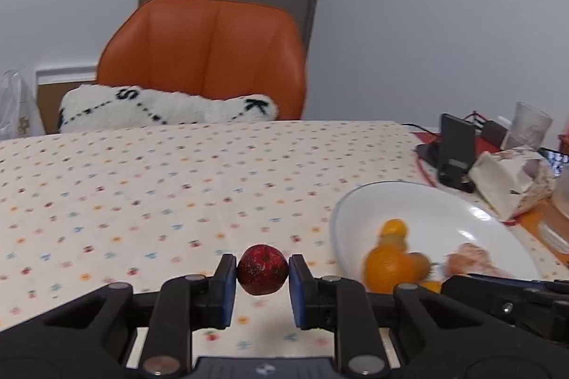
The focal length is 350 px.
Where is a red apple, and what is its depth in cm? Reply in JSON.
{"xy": [262, 268], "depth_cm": 14.1}
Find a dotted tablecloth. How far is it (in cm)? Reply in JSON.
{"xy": [79, 195], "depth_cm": 30.8}
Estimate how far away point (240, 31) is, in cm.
74.0
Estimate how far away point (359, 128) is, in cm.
55.7
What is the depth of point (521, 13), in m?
0.695
